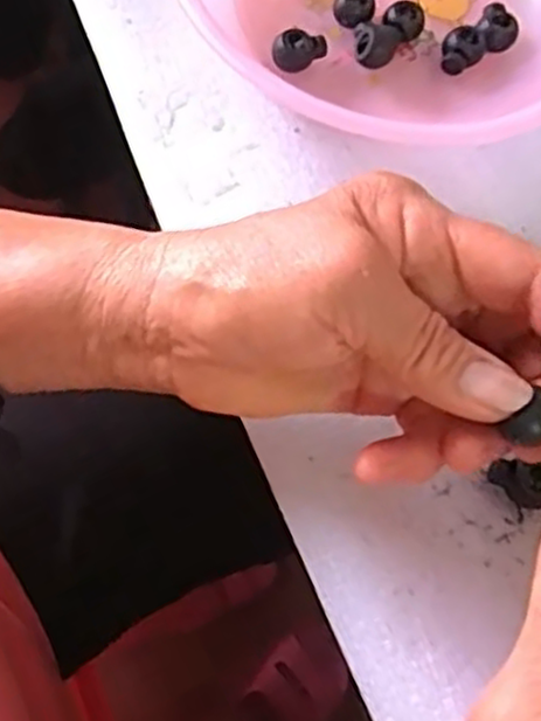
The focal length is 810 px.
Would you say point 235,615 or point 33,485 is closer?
point 33,485

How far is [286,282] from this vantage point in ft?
0.758

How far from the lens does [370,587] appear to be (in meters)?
0.288

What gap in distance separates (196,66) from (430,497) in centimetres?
19.7

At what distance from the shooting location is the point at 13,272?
25.7 cm

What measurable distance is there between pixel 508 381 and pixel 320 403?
0.199ft

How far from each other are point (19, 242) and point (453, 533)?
0.588 feet

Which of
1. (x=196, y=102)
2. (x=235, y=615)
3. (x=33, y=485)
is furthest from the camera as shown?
(x=235, y=615)

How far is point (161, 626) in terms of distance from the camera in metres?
0.930

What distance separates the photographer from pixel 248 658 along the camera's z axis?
0.935 m

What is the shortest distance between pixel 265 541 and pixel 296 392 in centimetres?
26.7

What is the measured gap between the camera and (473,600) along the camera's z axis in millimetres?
291

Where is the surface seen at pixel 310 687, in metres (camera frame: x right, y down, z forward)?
(0.037, 0.361, 0.947)

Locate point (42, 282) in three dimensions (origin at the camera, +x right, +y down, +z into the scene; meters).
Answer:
(-0.074, -0.025, 0.255)

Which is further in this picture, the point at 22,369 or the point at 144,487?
the point at 144,487

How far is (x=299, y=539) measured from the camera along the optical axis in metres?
0.294

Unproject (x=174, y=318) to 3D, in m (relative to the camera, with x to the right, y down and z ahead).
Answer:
(-0.030, -0.013, 0.243)

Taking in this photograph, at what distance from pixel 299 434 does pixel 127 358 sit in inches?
2.91

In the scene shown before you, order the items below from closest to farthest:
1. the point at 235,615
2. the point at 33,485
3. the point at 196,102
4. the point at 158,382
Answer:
1. the point at 158,382
2. the point at 196,102
3. the point at 33,485
4. the point at 235,615

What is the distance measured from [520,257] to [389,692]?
146mm

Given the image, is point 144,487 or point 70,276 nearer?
point 70,276

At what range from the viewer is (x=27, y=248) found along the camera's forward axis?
0.852ft

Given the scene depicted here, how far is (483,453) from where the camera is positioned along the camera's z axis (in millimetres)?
254
